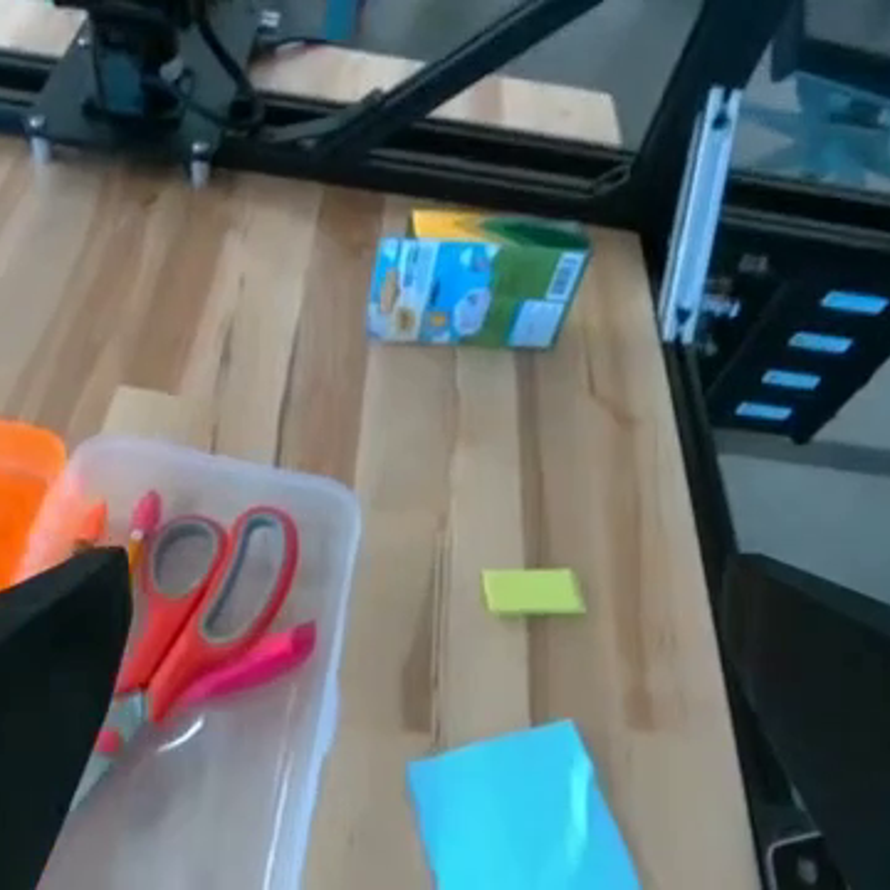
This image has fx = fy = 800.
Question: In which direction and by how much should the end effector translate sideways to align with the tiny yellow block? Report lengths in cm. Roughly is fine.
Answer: Right by 6 cm.

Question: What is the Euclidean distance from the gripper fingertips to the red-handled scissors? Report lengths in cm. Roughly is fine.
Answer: 27 cm.

